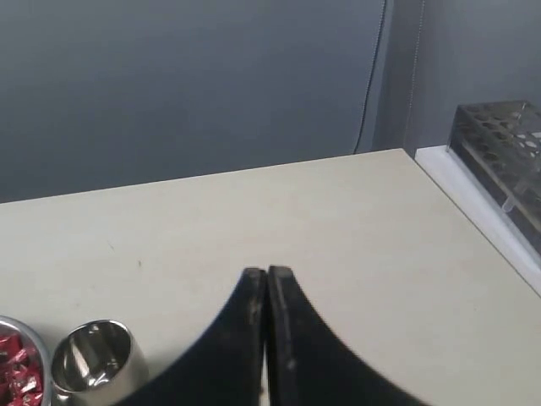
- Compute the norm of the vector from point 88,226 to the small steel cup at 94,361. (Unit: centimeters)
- 24.8 cm
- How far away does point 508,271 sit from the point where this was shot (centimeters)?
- 50.5 cm
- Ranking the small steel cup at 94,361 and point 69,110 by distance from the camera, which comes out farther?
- point 69,110
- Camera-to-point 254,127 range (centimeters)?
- 97.7 cm
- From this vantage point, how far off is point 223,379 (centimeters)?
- 6.6 cm
